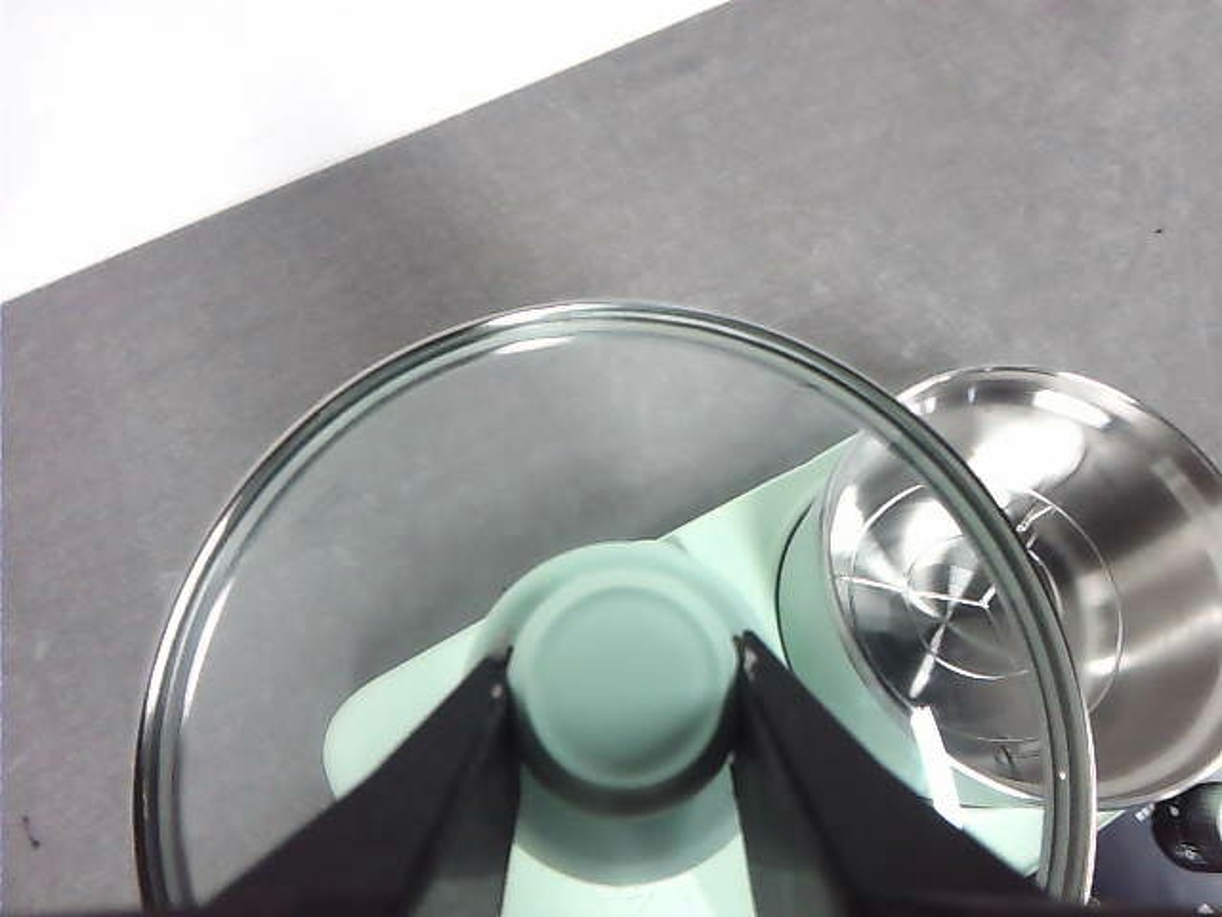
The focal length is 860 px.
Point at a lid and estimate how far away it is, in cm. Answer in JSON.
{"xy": [527, 438], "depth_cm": 46.3}
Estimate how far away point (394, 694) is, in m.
0.34
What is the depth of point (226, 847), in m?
0.39
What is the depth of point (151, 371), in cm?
47.6
